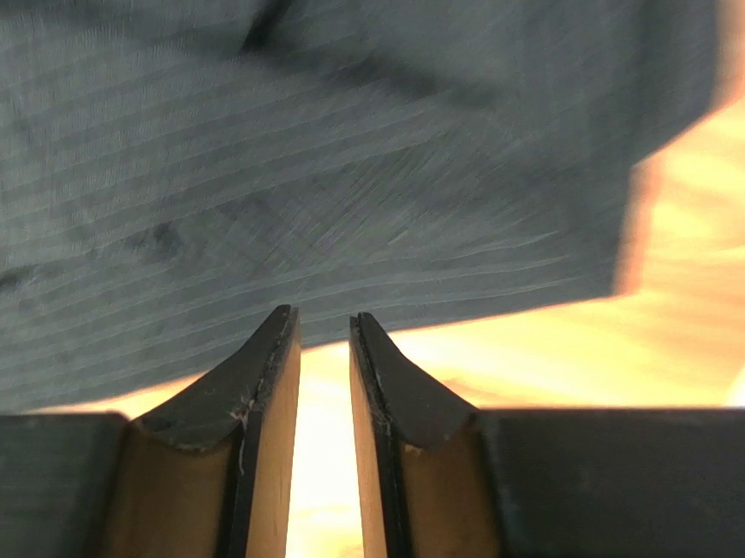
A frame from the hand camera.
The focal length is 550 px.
fingertips—the dark cloth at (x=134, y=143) distance?
a. 31 centimeters b. 66 centimeters c. 14 centimeters d. 7 centimeters
c. 14 centimeters

